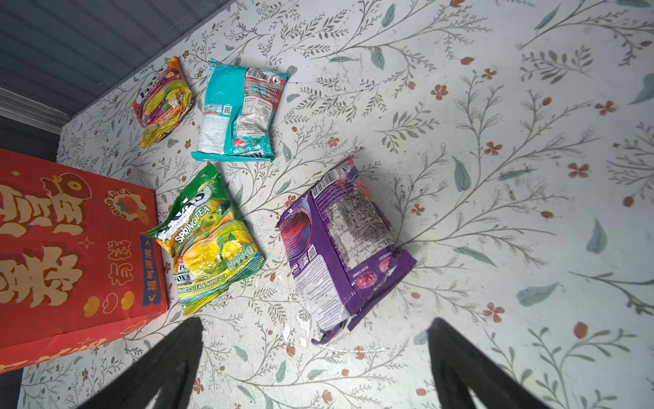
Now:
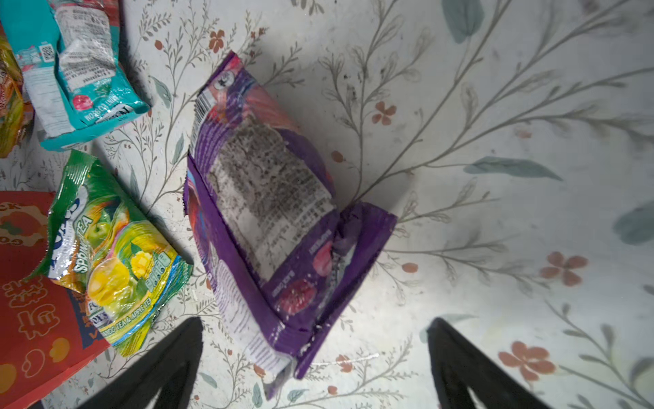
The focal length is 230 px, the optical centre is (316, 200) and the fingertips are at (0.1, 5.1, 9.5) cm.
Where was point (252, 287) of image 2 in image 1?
[341, 271]
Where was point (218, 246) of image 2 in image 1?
[320, 247]
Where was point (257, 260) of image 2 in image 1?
[348, 257]
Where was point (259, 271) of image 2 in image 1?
[347, 263]
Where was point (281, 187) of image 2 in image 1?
[370, 227]
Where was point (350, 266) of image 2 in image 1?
[389, 277]
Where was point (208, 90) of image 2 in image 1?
[336, 170]
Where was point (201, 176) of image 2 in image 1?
[317, 209]
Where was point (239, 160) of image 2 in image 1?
[349, 208]
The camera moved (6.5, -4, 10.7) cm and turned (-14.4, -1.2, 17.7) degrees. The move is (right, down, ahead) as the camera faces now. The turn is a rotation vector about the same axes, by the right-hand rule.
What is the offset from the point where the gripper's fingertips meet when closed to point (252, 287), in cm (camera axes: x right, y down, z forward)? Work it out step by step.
In image 1: (341, 271)
Lens distortion: small
With the camera's turn undone = (341, 271) rotated by (14.4, 1.2, -17.7) degrees = (356, 201)
Parallax in x = 356 - 252 = 104 px
Pixels from centre = 356 - 316 = 40 px
Depth = (focal length * move right - pixels from centre * move ahead) / parallax = (230 * 6.5 - 40 * 10.7) / 104 = (1495 - 428) / 104 = 1067 / 104 = 10.3 cm
Right of the camera: about -2.9 cm
Down from the camera: about 3.6 cm
Offset = (right, down, depth) - fingertips = (-2.9, 3.6, 10.3) - (0.1, 5.1, 9.5) = (-3.0, -1.5, 0.8) cm
Between the fingers? maybe
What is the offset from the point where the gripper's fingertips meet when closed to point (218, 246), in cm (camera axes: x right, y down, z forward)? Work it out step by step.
In image 1: (320, 247)
Lens distortion: small
With the camera's turn undone = (320, 247) rotated by (14.4, 1.2, -17.7) degrees = (330, 185)
Parallax in x = 330 - 218 = 112 px
Pixels from centre = 330 - 316 = 14 px
Depth = (focal length * move right - pixels from centre * move ahead) / parallax = (230 * 6.5 - 14 * 10.7) / 112 = (1495 - 149.8) / 112 = 1345.2 / 112 = 12.0 cm
Right of the camera = (x - centre x) * depth / focal length = (218 - 316) * 12.0 / 230 = -5.1 cm
Down from the camera = (y - centre y) * depth / focal length = (246 - 200) * 12.0 / 230 = 2.4 cm
Offset = (right, down, depth) - fingertips = (-5.1, 2.4, 12.0) - (0.1, 5.1, 9.5) = (-5.2, -2.7, 2.5) cm
Between the fingers? no
